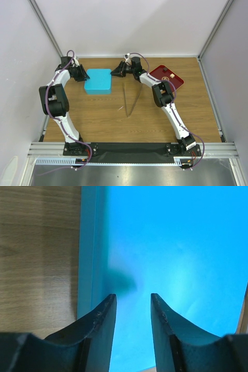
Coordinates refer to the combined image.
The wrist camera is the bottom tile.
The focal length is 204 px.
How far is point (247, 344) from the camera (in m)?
0.03
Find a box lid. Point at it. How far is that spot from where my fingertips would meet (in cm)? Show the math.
Where the fingertips would meet: at (130, 296), depth ≈ 14.9 cm
Box lid: at (174, 241), depth ≈ 16.8 cm
Forward = object depth − fingertip depth = 16.8 − 14.9 = 1.9 cm
Right of the fingertips ≈ 3.6 cm
Down from the fingertips ≈ -4.3 cm
Straight-line distance = √(forward² + right² + down²) = √(1.9² + 3.6² + (-4.3)²) = 5.9 cm
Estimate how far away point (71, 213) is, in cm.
19.3
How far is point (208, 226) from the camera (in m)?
0.18
